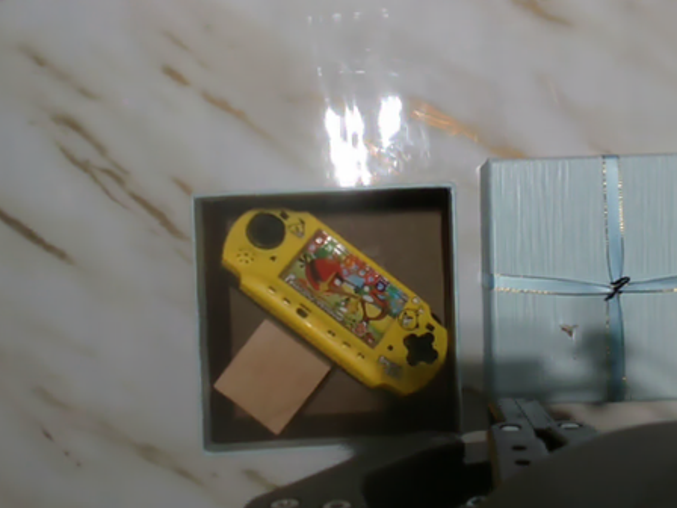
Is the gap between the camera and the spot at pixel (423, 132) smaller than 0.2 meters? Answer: No.
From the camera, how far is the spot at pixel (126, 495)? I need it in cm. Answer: It's about 45.9 centimeters away.
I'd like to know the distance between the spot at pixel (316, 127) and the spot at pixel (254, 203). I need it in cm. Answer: It's about 6.7 centimeters.
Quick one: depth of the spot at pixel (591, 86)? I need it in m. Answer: Around 0.433 meters.
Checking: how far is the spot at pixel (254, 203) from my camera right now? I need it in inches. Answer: It's roughly 16.7 inches from the lens.
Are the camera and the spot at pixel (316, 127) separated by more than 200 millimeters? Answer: Yes.
